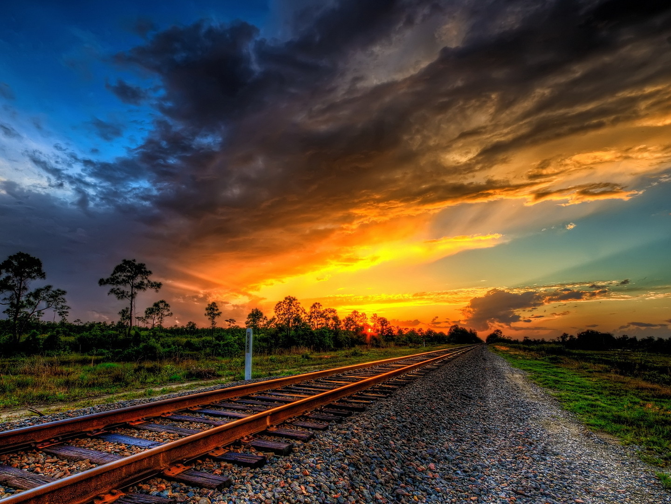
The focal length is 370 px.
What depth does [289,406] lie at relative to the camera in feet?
21.8

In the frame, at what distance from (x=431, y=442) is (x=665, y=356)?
68.9 metres

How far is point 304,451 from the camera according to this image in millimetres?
4934

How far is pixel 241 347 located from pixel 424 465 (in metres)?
26.5

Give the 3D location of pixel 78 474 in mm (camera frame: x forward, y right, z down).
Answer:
(3064, -2316, 2016)

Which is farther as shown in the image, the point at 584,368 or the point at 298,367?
the point at 584,368

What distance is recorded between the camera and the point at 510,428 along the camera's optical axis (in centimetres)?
794

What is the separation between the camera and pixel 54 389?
10179 mm

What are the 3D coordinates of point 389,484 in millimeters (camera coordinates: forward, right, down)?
(4476, 620, 2800)

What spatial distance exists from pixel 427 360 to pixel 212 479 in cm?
2077

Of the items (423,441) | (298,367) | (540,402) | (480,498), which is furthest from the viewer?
(298,367)

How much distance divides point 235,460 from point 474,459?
11.9 ft

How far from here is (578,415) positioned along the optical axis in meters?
10.3

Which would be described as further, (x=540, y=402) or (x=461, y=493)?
(x=540, y=402)

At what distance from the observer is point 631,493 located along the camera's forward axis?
527cm

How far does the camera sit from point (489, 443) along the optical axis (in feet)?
22.1

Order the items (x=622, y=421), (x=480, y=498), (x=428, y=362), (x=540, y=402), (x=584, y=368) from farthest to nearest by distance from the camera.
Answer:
(x=584, y=368), (x=428, y=362), (x=540, y=402), (x=622, y=421), (x=480, y=498)

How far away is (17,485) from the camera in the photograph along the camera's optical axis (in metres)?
3.39

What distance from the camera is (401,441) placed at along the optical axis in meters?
6.02

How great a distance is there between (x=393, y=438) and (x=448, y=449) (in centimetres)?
89

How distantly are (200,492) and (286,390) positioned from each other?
6296mm

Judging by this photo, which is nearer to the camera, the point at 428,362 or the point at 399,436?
the point at 399,436

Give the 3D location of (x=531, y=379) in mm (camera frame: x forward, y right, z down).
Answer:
(18220, 9013, 6034)
